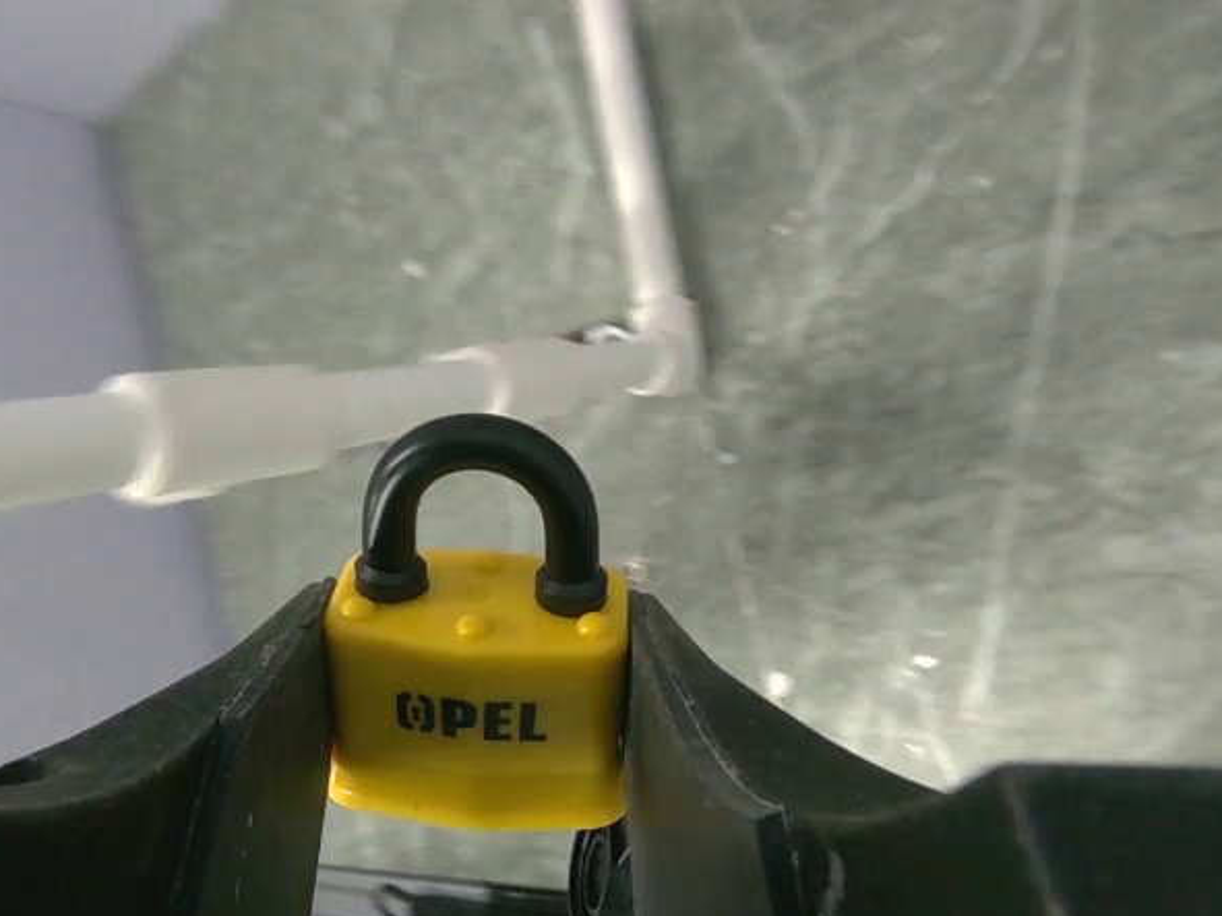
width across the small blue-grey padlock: Small blue-grey padlock not visible.
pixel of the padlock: column 480, row 691
